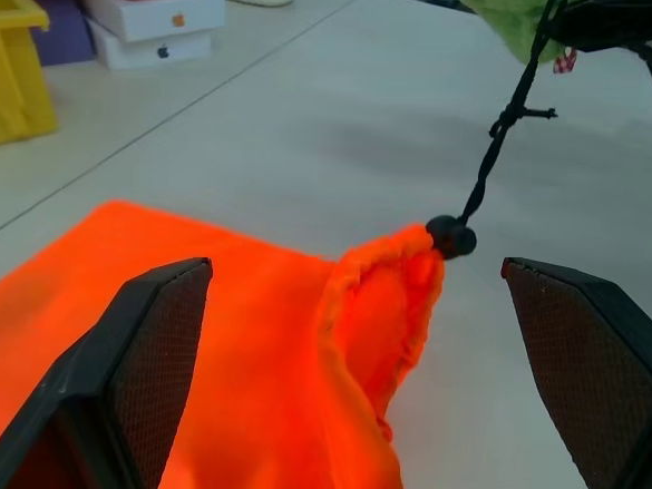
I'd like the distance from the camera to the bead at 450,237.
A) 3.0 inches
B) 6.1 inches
B) 6.1 inches
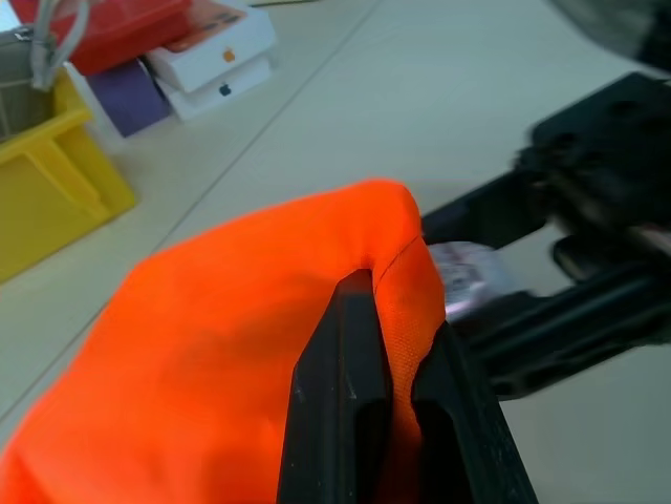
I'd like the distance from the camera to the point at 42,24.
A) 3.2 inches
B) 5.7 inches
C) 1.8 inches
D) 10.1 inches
D) 10.1 inches
